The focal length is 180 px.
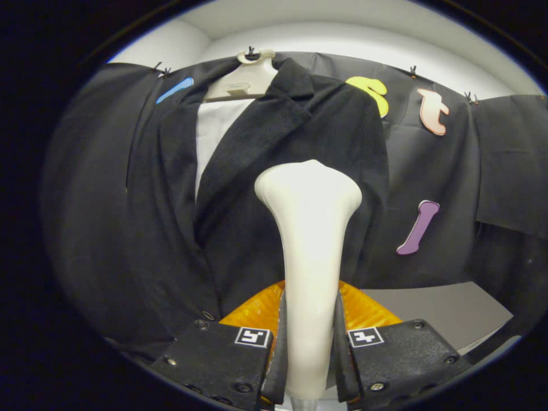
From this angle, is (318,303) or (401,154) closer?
(318,303)

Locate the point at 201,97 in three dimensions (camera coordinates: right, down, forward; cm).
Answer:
(-11.8, -17.7, 20.8)

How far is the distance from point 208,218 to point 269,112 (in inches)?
5.76

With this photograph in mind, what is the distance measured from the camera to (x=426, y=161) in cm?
42.5

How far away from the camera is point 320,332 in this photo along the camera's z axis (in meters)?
0.083

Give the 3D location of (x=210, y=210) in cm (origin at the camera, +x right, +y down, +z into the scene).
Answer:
(-7.0, 0.6, 19.1)

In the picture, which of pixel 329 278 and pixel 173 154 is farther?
pixel 173 154

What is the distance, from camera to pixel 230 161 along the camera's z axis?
0.582 feet

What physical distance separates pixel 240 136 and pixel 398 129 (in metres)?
0.534

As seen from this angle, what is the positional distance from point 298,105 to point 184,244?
22.5 centimetres

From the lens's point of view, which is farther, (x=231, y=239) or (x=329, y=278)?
(x=231, y=239)

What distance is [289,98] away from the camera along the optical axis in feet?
0.569

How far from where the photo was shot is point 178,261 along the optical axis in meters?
0.205

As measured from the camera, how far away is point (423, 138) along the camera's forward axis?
1.339ft

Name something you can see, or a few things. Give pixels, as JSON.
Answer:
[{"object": "pale hanger", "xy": [249, 71]}]

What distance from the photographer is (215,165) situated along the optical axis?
0.177 metres

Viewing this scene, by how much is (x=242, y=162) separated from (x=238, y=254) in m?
0.113

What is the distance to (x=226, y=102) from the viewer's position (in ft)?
0.644
